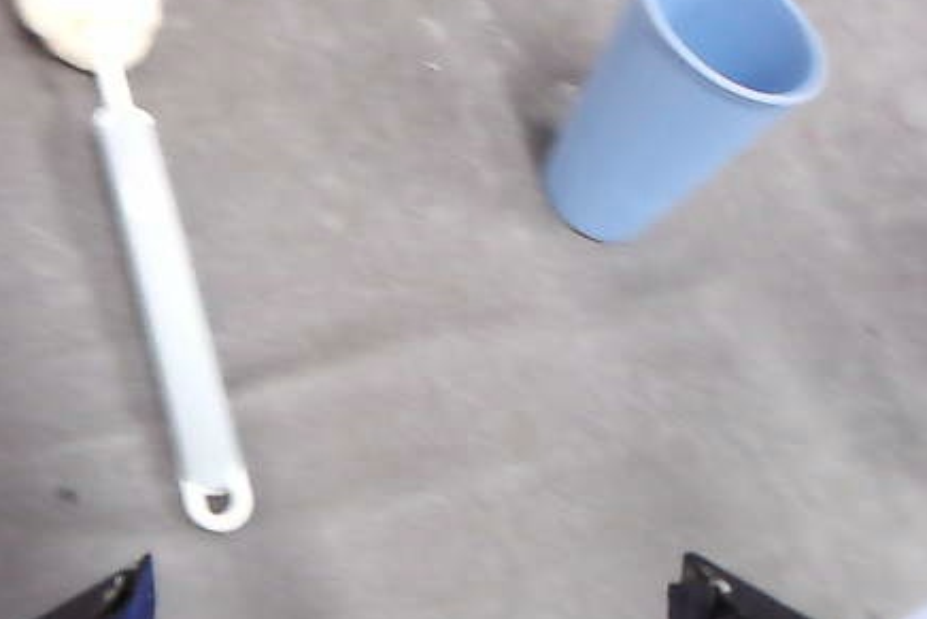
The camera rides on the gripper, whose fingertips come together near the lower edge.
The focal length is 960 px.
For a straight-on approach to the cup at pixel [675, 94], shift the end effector 3.7 in right and 2.0 in up.
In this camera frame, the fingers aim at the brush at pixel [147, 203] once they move up.
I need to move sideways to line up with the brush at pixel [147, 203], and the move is 3.8 in left.
